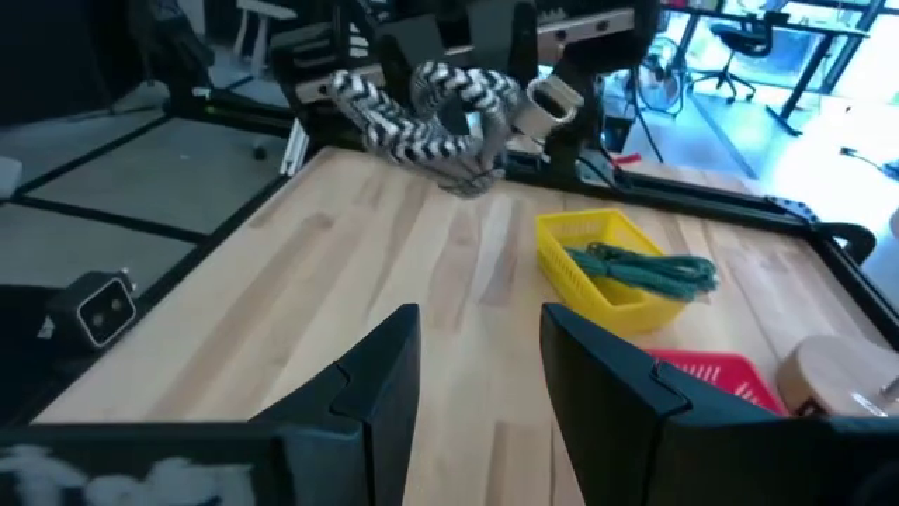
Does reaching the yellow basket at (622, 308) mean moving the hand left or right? right
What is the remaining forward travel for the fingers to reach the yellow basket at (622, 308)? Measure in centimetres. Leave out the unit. 26.3
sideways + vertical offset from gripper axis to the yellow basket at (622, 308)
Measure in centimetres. 14.4 right, 13.3 down
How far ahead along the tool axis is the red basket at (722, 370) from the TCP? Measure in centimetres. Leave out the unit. 21.1
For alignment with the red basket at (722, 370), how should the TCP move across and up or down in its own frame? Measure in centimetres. 21.0 right, 16.2 down
